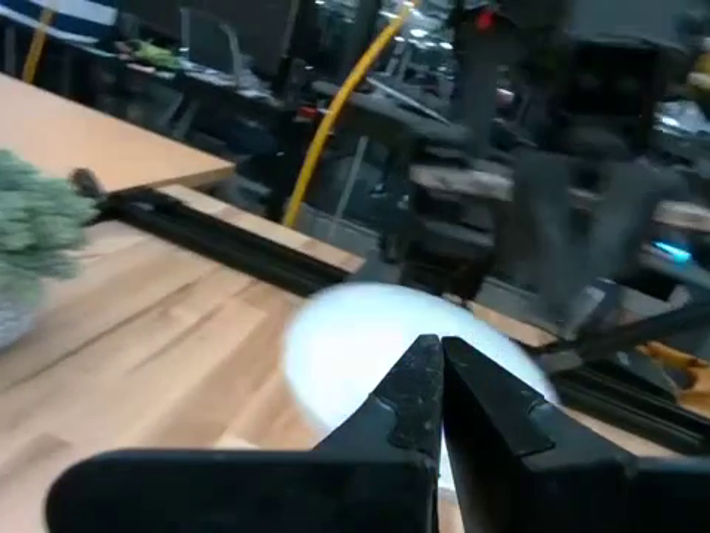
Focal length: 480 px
What distance is pixel x=586, y=345 from the camera at, in cm?
=> Approx. 48.7cm
how much behind pixel x=530, y=194 is pixel x=24, y=194
Give it in cm.
=> Approx. 8.7cm
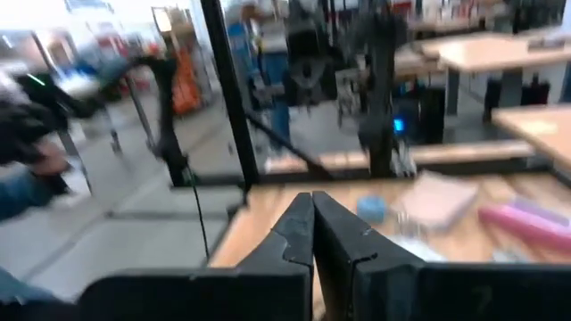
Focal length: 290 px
What distance is pixel x=144, y=274 from the camera at, in cm?
=> Approx. 3.5cm
how much behind pixel x=352, y=226 is pixel x=328, y=55
Give it in cm.
=> Approx. 32.4cm
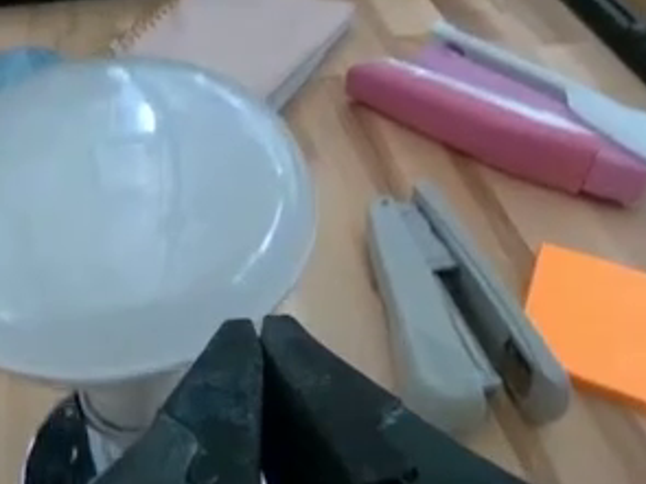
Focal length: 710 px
What distance is pixel x=485, y=71 from the camera at, in cm?
=> Approx. 44.0cm
how much behind pixel x=471, y=123 is pixel x=638, y=12
Give it in cm.
=> Approx. 10.5cm
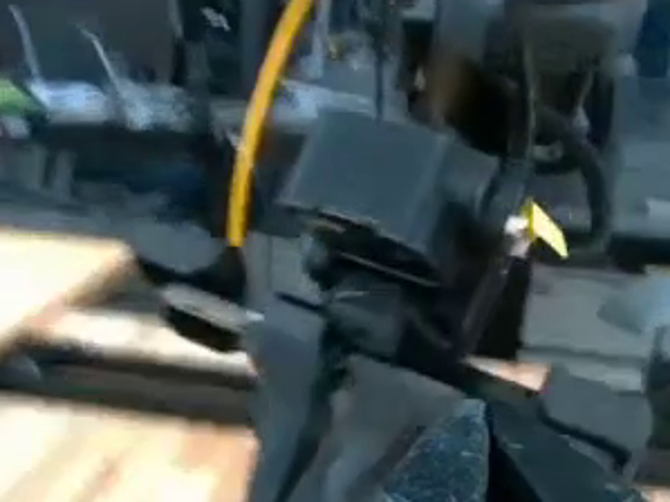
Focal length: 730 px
What distance is pixel x=359, y=341 from the camera at, in cm?
=> Approx. 23.0cm
how much behind pixel x=352, y=178 is pixel x=193, y=359
Give it in cm.
=> Approx. 50.3cm
